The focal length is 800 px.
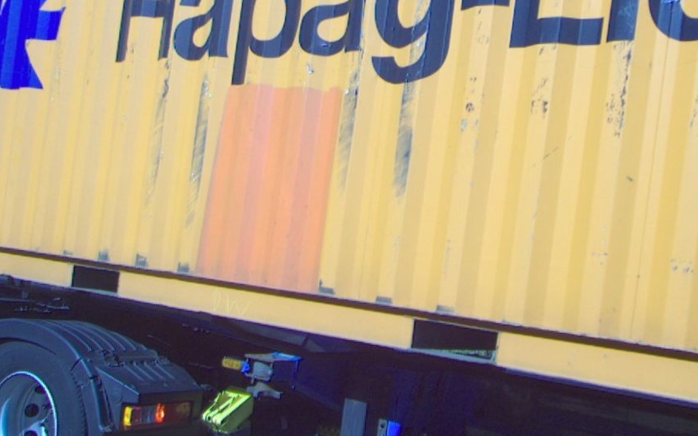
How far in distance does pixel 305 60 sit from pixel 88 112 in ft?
4.59

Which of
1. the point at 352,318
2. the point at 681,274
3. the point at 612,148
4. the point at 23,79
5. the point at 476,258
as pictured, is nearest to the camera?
the point at 681,274

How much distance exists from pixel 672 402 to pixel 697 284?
394 millimetres

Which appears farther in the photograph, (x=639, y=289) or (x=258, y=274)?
(x=258, y=274)

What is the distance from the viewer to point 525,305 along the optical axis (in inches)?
113

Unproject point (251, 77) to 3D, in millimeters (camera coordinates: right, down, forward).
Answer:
(-440, -613, 3745)

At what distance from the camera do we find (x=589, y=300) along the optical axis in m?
2.78

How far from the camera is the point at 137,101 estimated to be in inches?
162

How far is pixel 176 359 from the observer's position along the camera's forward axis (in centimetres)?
454

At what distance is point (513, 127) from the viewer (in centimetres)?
301

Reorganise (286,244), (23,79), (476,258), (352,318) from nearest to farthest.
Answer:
(476,258) < (352,318) < (286,244) < (23,79)

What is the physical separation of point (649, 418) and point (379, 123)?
1756 millimetres

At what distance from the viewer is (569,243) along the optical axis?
2.83 m

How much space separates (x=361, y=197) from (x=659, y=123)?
1.19 meters

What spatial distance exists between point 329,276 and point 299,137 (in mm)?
617

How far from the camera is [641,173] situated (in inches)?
107

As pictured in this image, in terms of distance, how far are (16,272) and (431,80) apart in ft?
8.92

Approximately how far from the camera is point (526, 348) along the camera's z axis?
286 cm

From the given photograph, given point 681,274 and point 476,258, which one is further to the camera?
point 476,258

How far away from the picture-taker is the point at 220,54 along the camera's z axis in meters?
3.81

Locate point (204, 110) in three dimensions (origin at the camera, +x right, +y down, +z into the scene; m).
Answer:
(-0.68, -0.49, 3.88)

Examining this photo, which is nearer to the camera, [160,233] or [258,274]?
[258,274]

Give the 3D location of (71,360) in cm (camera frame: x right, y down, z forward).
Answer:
(-142, 70, 413)
